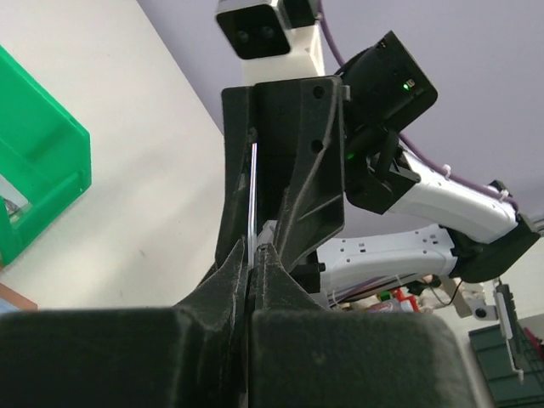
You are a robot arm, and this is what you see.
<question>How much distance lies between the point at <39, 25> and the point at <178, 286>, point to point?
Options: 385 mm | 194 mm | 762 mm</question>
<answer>385 mm</answer>
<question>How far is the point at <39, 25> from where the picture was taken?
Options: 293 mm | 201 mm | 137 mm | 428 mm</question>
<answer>428 mm</answer>
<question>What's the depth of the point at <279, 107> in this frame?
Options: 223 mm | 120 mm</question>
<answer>223 mm</answer>
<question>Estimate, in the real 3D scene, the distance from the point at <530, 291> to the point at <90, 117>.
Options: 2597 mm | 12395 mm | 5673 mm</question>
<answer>2597 mm</answer>
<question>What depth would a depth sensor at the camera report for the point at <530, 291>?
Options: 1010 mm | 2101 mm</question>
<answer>2101 mm</answer>
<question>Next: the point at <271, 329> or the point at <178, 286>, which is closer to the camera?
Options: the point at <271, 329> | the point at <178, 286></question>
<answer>the point at <271, 329></answer>
